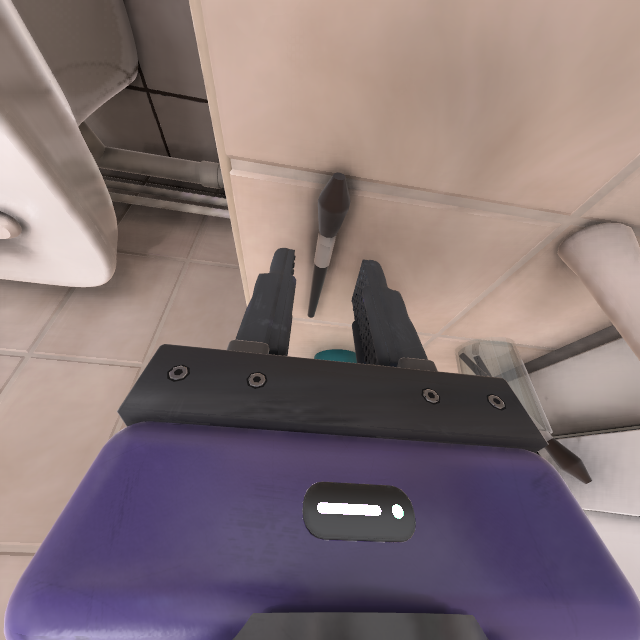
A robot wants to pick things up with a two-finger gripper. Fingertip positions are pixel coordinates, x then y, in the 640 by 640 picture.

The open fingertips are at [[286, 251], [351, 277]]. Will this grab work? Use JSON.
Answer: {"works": true}

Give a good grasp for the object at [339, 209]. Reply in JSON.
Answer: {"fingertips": [[297, 260], [341, 267]]}

